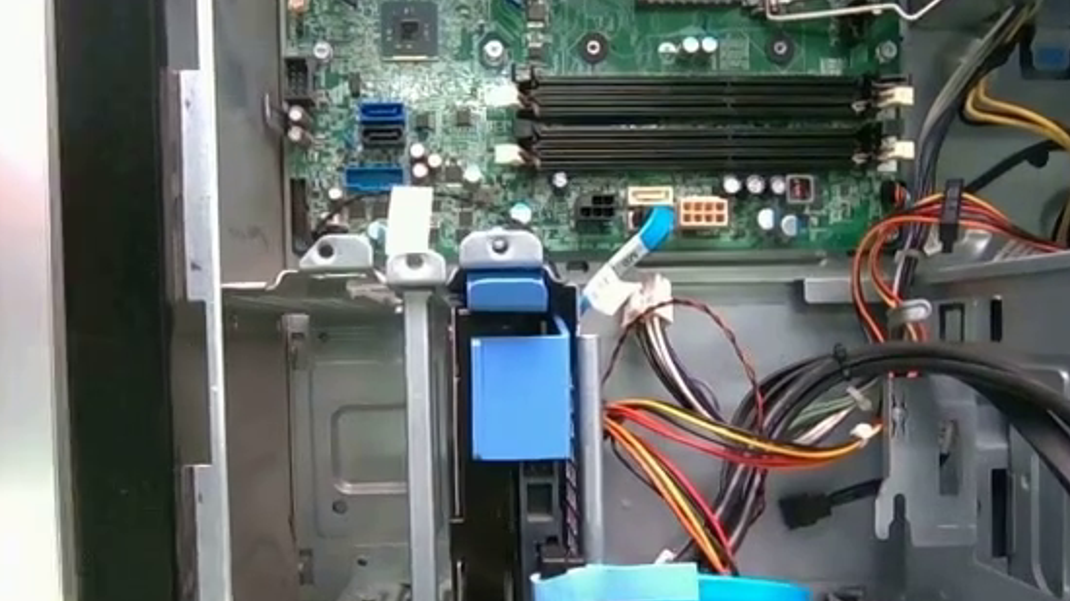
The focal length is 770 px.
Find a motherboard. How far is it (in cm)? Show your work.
Position in the image: (553, 53)
Edges: (285, 69), (897, 69)
Span in the image = 897 − 285 = 612 px
Physical span ≈ 24.1 cm
Depth = focal length × physical span ÷ span in the image = 770 × 24.1 ÷ 612 = 30.3 cm
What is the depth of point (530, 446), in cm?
16.2
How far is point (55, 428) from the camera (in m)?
0.310
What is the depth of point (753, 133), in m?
0.298
